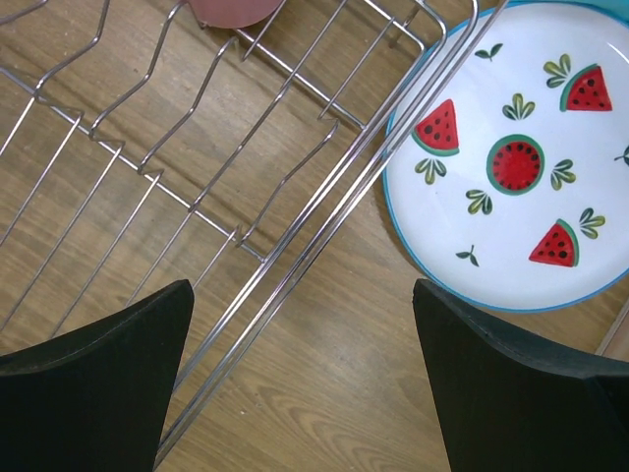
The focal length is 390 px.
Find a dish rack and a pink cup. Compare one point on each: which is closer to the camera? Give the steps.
Dish rack: at (396, 27), depth ≈ 26.3 cm
Pink cup: at (210, 15), depth ≈ 23.6 cm
Compare the depths: 23.6 < 26.3
Closer: pink cup
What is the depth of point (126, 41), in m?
0.261
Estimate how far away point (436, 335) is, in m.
0.120
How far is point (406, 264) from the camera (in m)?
0.285
